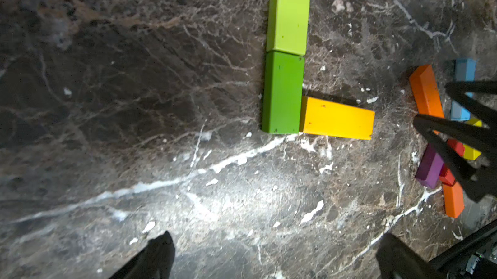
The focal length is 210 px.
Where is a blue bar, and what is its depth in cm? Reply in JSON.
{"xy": [466, 63], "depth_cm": 30.7}
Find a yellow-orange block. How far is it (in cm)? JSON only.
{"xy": [331, 119], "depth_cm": 19.4}
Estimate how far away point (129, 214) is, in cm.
13.8
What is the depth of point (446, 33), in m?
0.300
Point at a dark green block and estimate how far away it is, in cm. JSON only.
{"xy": [284, 71], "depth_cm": 16.7}
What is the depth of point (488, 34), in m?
0.361
